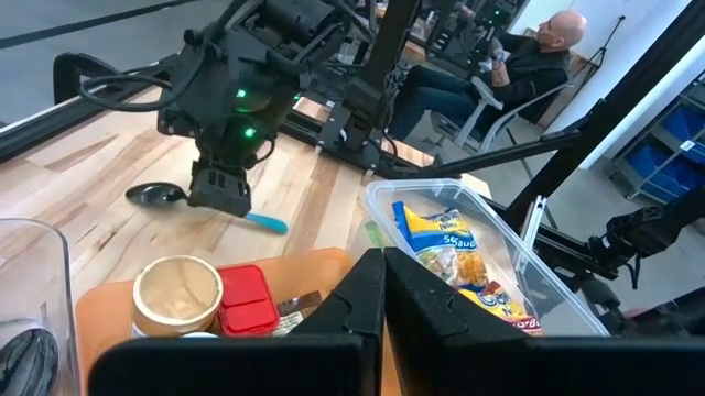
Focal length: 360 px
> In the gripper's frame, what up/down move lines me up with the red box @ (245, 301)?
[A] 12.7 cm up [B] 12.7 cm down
B
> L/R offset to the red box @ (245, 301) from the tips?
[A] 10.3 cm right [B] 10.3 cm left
B
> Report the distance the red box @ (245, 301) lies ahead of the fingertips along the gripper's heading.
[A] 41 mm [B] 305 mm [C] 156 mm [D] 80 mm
C
